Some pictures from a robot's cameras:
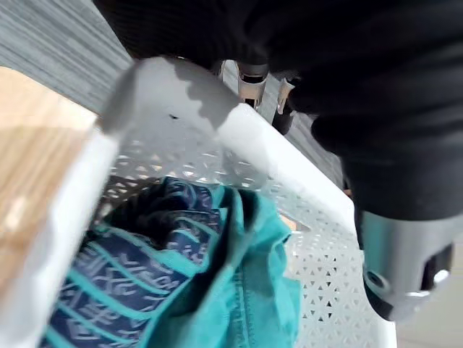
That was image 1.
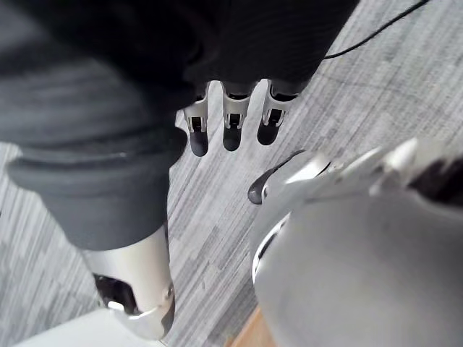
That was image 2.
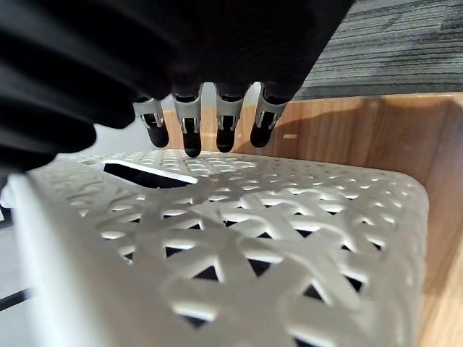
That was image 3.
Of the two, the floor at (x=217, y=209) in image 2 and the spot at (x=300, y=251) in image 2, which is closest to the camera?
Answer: The spot at (x=300, y=251) in image 2.
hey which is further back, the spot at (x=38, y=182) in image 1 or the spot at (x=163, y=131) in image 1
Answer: The spot at (x=38, y=182) in image 1.
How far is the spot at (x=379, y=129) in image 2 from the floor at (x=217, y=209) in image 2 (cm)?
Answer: 45.3 cm.
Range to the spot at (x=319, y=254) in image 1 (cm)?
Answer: 22.3 cm.
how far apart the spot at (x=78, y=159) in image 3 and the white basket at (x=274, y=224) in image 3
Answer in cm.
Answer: 22.9 cm.
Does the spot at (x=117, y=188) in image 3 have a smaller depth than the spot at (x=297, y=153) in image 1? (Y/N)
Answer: Y.
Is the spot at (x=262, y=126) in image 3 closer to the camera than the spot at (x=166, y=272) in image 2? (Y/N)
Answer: N.
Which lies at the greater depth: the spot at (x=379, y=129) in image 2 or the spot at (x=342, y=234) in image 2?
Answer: The spot at (x=379, y=129) in image 2.
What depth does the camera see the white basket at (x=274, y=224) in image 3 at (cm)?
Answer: 6.1 cm.
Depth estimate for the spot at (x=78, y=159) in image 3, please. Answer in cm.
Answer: 21.9 cm.
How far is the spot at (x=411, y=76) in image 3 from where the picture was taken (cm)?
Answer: 39.9 cm.
